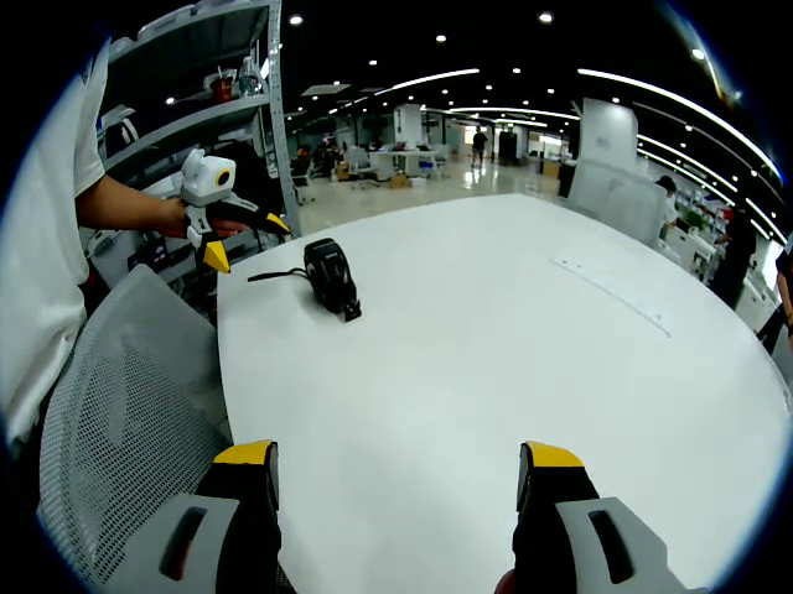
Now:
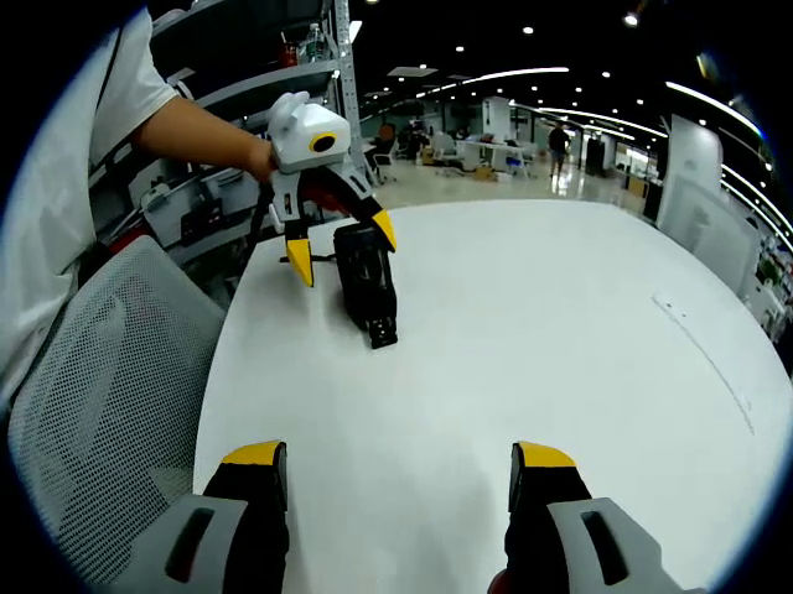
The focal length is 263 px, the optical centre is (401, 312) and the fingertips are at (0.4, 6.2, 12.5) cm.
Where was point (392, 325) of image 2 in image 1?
[356, 304]
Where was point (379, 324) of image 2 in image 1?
[347, 305]
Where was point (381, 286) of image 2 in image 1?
[344, 280]
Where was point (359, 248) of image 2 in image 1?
[328, 255]
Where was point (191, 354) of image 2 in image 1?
[196, 365]
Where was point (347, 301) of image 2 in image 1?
[322, 294]
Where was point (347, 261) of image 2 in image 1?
[322, 264]
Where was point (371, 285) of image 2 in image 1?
[339, 280]
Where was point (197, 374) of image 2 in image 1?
[204, 382]
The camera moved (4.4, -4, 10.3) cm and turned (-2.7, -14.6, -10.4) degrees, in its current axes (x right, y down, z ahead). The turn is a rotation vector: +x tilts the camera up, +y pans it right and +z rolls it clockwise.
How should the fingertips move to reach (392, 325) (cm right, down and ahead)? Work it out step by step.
In image 1: (356, 304)
Lens distortion: small
Corrected for the turn = (356, 304) rotated by (2.7, 14.6, 10.4) degrees = (426, 290)
Shift in y = 290 - 325 = -35 px
Pixels from centre = 290 - 312 = -22 px
Depth = (focal length * move down - pixels from centre * move ahead) / shift = (263 * (-4) - (-22) * 10.3) / (-35) = (-1052 - (-226.6)) / (-35) = -825.4 / (-35) = 23.6 cm
Right of the camera = (x - centre x) * depth / focal length = (392 - 401) * 23.6 / 263 = -0.8 cm
Down from the camera = (y - centre y) * depth / focal length = (325 - 312) * 23.6 / 263 = 1.2 cm
From the fingertips = (right, down, depth) - fingertips = (-0.8, 1.2, 23.6) - (0.4, 6.2, 12.5) = (-1.2, -5.0, 11.1) cm
Between the fingers? no
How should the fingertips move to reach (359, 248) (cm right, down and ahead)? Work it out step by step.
In image 1: (328, 255)
Lens distortion: small
Corrected for the turn = (328, 255) rotated by (2.7, 14.6, 10.4) degrees = (408, 238)
Shift in x = 408 - 359 = 49 px
Pixels from centre = 408 - 401 = 7 px
Depth = (focal length * move right - pixels from centre * move ahead) / shift = (263 * 4.4 - 7 * 10.3) / 49 = (1157.2 - 72.1) / 49 = 1085.1 / 49 = 22.1 cm
Right of the camera ~ -3.6 cm
Down from the camera ~ -5.6 cm
From the fingertips = (right, down, depth) - fingertips = (-3.6, -5.6, 22.1) - (0.4, 6.2, 12.5) = (-4.0, -11.8, 9.6) cm
Between the fingers? no
